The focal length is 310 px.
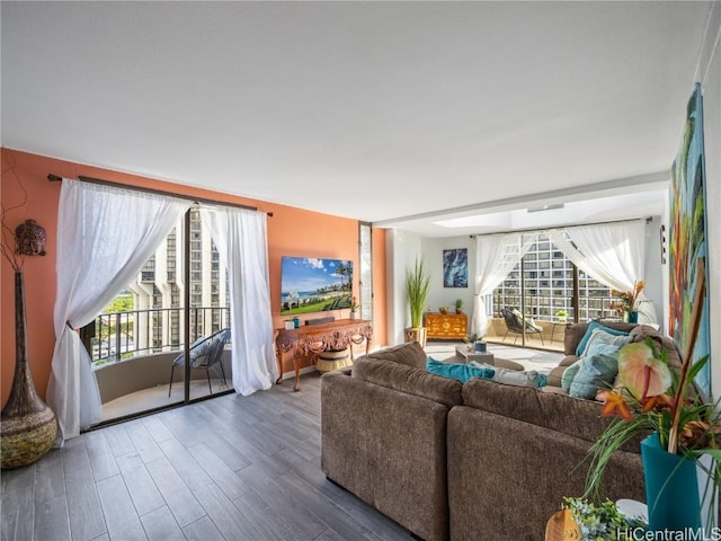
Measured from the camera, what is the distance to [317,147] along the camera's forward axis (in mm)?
2504

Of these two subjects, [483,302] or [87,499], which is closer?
[87,499]

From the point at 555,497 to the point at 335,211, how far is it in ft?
13.7

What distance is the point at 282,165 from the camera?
2885 millimetres

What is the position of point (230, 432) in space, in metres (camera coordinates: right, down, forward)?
(-1.19, 1.48, 2.87)

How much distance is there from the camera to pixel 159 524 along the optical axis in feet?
5.95

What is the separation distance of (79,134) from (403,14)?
7.93ft

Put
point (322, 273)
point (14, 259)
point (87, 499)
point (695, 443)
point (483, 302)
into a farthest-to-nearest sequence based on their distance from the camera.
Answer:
point (483, 302), point (322, 273), point (14, 259), point (87, 499), point (695, 443)

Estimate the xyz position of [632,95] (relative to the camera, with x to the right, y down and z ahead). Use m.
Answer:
(1.59, -1.03, 1.84)

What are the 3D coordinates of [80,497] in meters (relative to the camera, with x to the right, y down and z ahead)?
(-1.81, 1.47, 2.03)

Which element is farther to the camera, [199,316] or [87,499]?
[199,316]

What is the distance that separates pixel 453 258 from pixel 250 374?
16.7 ft

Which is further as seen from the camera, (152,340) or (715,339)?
(152,340)

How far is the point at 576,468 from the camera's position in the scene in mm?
1224

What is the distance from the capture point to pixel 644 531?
840mm

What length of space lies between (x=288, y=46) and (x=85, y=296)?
2.80 m

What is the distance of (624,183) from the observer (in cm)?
334

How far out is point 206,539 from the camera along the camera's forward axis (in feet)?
5.62

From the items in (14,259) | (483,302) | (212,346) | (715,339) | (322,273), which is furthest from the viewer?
(483,302)

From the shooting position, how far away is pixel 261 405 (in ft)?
11.4

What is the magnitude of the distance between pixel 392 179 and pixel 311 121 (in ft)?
4.67

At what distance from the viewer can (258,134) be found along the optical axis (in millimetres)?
2279

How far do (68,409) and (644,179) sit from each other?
5.84 m
